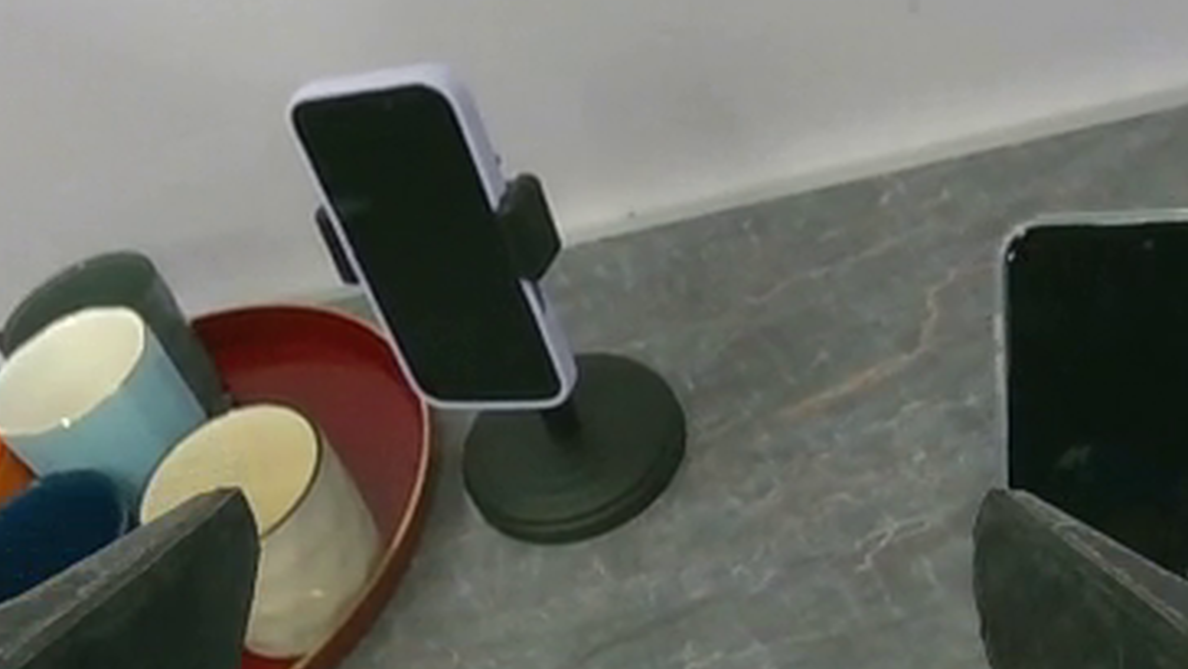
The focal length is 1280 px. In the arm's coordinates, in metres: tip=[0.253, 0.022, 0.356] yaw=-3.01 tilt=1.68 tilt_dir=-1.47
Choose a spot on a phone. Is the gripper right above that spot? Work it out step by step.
Phone: pixel (1130, 314)
Spot straight below the gripper: below the image
Gap right in the image ≈ 0.108 m
Gap up in the image ≈ 0.189 m
Image right, in the arm's axes = (cos(yaw), sin(yaw)) = (cos(-3.01), sin(-3.01)) = (-0.991, -0.131)
Image up, in the arm's axes = (-sin(yaw), cos(yaw)) = (0.131, -0.991)
Move = gap right × image right + gap up × image up = 0.108 × (-0.991, -0.131) + 0.189 × (0.131, -0.991) = (-0.082, -0.201) m
Target = tip + move = (0.253, 0.022) + (-0.082, -0.201) = (0.171, -0.179) m
Distance to move = √((-0.082)² + (-0.201)²) = 0.217 m
Lined up (within 0.02 m)? 0.217 ≥ 0.02, so no
